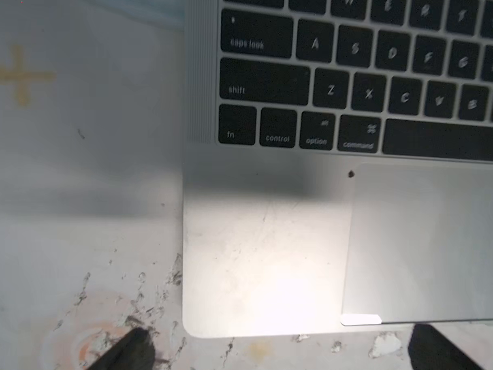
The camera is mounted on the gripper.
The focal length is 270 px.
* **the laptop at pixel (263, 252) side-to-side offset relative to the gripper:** left 0.010 metres
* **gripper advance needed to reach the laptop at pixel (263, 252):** 0.048 metres
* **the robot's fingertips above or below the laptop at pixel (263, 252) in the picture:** below
